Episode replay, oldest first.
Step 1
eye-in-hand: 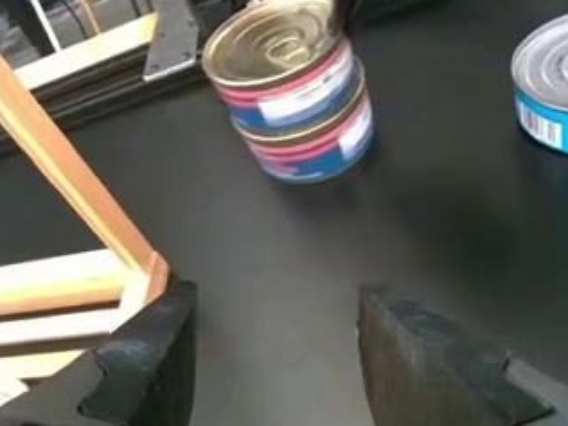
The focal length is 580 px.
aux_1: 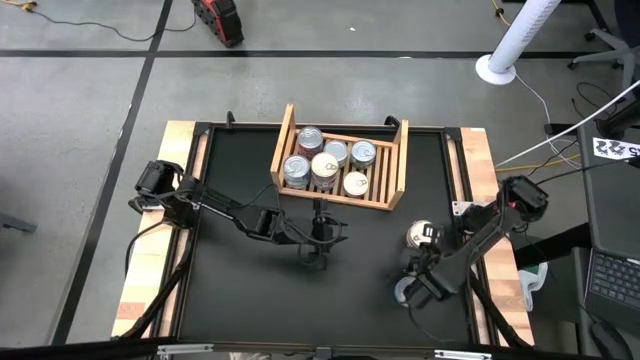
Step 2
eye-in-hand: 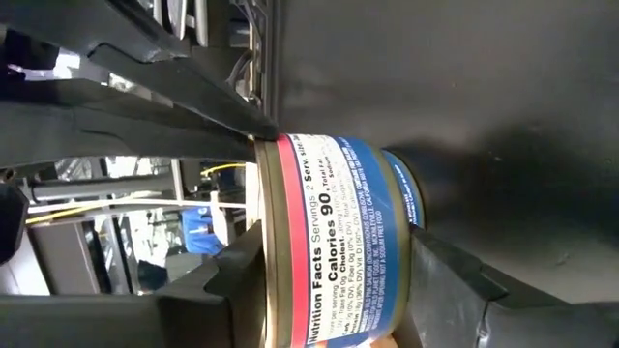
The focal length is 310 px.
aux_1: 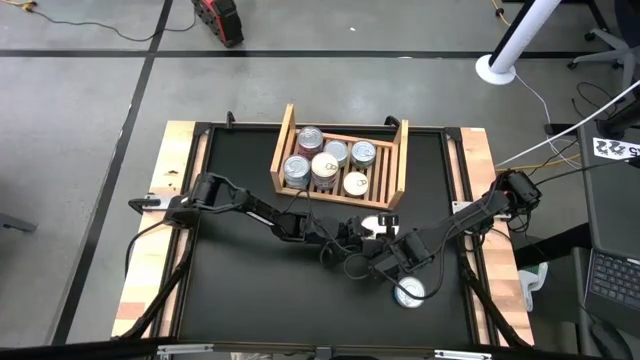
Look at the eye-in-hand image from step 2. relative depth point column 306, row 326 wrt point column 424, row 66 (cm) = -6.9
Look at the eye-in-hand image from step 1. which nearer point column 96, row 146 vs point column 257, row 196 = point column 257, row 196
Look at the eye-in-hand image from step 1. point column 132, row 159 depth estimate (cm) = 44.9
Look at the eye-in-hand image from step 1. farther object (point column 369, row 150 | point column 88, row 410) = point column 369, row 150
